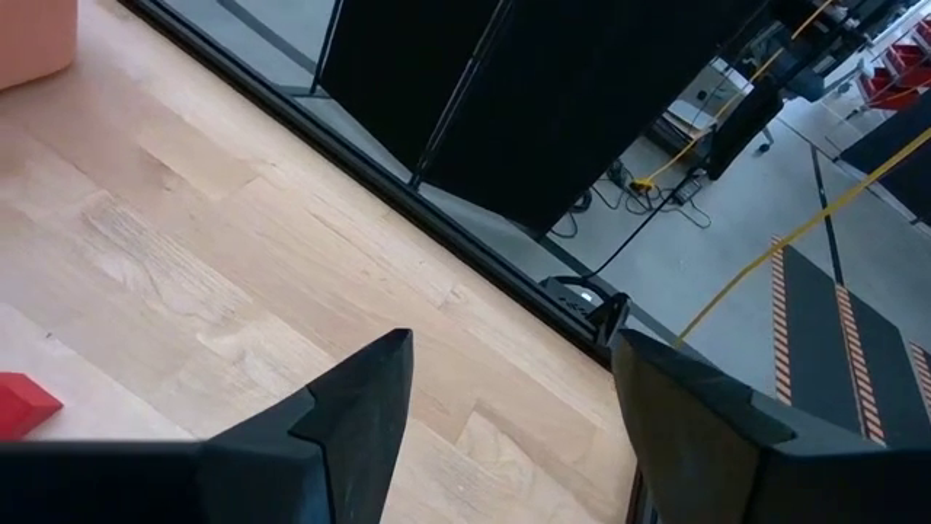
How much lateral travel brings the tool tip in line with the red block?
23.8 centimetres to the left
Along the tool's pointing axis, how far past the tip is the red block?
10.3 centimetres
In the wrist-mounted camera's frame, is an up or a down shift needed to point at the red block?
Down
